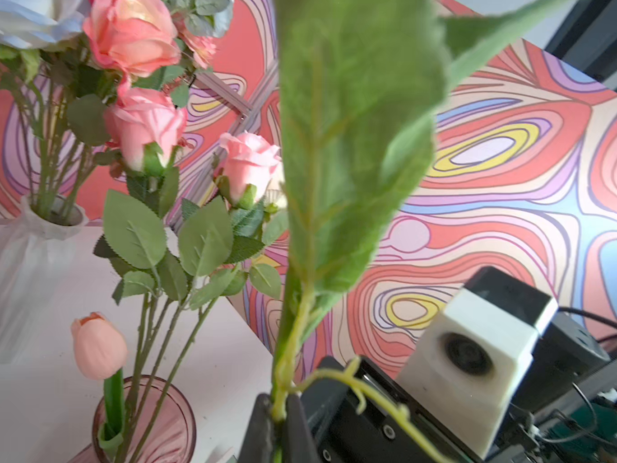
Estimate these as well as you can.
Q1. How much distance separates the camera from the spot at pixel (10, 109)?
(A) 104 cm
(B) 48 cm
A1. B

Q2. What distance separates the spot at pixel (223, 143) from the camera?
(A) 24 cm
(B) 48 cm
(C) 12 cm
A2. A

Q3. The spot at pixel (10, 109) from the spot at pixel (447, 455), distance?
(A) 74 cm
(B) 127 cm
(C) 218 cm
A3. A

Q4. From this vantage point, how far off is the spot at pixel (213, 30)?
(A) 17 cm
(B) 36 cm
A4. B

